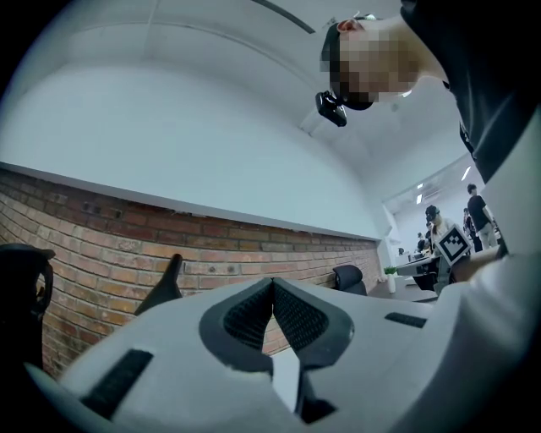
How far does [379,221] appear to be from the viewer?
2019 millimetres

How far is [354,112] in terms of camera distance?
1.429 metres

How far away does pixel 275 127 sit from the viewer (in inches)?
42.78

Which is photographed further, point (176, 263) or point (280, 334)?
point (280, 334)

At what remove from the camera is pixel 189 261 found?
1.529ft

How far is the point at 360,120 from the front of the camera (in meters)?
1.547

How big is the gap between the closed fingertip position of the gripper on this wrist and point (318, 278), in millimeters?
891

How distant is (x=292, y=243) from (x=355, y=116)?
88.78 inches

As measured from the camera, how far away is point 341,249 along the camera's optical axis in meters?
1.157

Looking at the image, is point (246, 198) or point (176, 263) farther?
point (246, 198)

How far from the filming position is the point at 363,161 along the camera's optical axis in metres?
2.410

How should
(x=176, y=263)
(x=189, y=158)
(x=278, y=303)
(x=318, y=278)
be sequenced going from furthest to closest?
(x=318, y=278) > (x=189, y=158) > (x=176, y=263) > (x=278, y=303)

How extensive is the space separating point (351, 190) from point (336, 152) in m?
0.995

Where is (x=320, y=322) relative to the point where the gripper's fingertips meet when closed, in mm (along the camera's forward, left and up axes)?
(-53, -21, -7)

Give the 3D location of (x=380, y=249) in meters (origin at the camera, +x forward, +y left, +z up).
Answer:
(1.874, -2.041, -0.632)

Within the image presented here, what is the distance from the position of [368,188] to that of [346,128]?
52.97 inches

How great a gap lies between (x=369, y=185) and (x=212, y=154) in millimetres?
2982

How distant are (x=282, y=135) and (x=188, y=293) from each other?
132.8 centimetres

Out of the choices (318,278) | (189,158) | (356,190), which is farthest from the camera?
(356,190)

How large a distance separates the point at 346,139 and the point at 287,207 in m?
2.276

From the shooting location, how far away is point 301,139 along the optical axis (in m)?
1.309

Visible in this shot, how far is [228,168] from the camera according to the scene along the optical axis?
0.587 meters

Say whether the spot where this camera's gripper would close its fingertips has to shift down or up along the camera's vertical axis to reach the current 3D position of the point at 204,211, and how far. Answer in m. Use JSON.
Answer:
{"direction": "up", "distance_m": 0.073}

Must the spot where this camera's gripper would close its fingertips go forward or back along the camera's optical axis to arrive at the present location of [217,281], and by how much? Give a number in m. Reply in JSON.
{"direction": "forward", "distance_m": 0.388}

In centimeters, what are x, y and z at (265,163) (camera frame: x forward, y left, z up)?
(75.8, 3.1, 32.4)

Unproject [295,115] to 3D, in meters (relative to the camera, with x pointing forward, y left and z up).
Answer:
(1.612, -0.383, 1.515)

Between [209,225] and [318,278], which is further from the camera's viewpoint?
[318,278]
